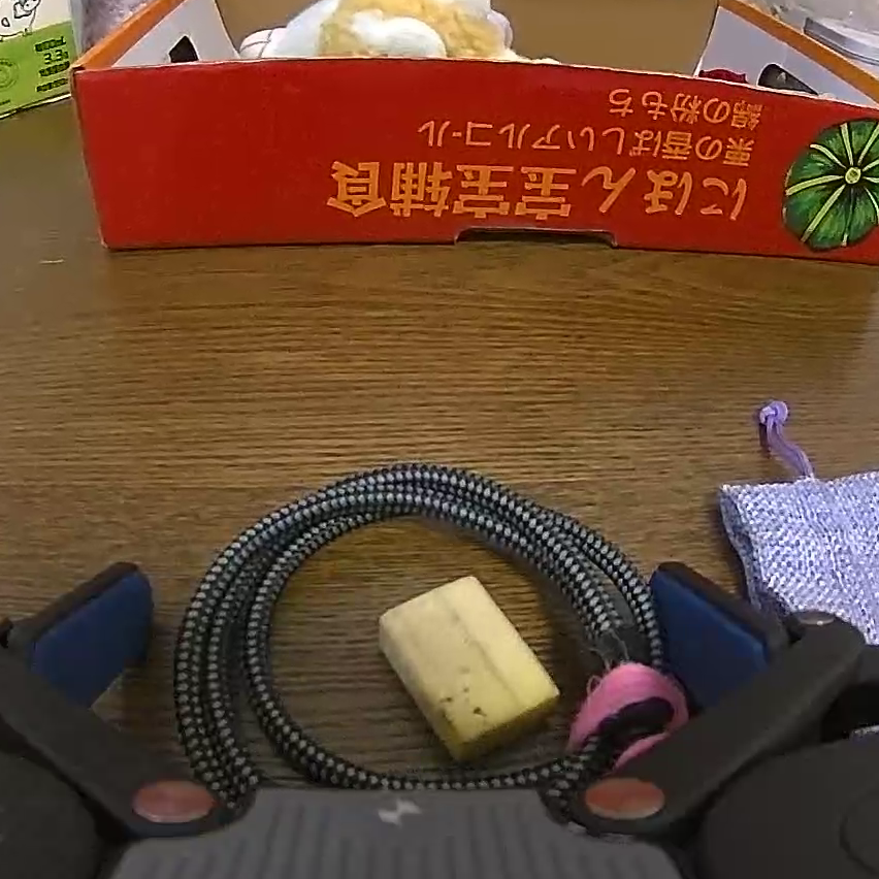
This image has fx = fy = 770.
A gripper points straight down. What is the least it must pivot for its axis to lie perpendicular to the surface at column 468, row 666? 1°.
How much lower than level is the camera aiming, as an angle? 43°.
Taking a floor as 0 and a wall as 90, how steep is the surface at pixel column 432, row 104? 86°.
